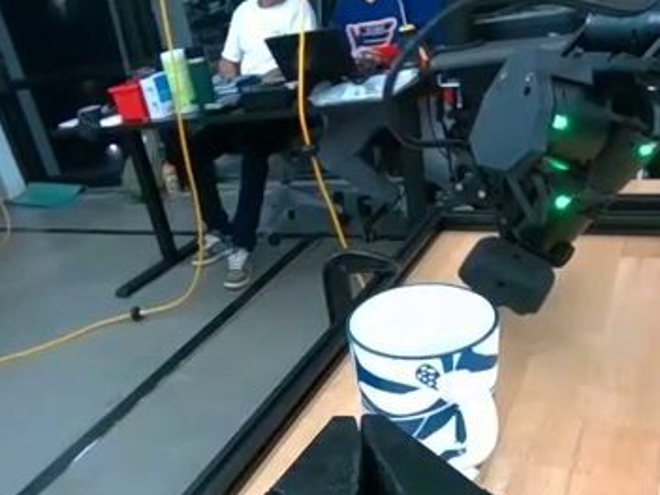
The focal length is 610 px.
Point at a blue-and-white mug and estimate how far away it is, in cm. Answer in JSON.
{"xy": [425, 324], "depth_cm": 35.1}
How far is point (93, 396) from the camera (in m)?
2.249
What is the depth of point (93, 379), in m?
2.347
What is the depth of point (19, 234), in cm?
426.7
